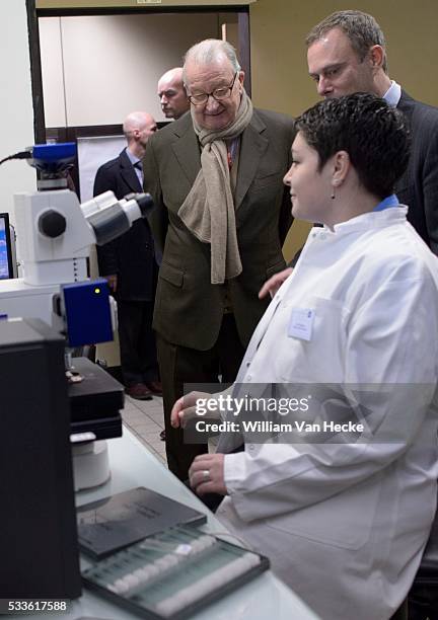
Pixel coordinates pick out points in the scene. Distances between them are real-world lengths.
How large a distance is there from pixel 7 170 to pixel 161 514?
1.94 meters

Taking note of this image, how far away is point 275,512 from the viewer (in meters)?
1.49

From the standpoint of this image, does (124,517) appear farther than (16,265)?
No

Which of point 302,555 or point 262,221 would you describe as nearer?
point 302,555

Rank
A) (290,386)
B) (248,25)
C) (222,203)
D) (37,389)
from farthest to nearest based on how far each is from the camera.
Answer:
(248,25), (222,203), (290,386), (37,389)

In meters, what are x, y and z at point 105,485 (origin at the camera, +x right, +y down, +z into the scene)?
(-0.20, 0.32, 1.45)

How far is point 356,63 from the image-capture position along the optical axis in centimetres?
220

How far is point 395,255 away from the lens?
1.50m

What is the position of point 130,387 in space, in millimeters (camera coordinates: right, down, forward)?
(-551, 482, 4996)

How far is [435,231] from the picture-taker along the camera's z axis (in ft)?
7.14

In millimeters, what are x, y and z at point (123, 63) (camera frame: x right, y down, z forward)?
(-706, -1820, 5930)

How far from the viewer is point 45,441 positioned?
100 cm

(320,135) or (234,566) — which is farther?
(320,135)

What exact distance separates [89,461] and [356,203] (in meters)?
0.72

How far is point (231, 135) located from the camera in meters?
2.68

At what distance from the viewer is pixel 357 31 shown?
2.19 m

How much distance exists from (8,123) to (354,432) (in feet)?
6.24

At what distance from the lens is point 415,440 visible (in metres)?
1.51

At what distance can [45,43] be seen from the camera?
5715 millimetres

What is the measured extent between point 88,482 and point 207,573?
0.40 m

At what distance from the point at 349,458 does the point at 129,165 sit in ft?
11.6

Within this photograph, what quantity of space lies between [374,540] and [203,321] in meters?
1.33

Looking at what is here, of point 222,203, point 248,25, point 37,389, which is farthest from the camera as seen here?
point 248,25
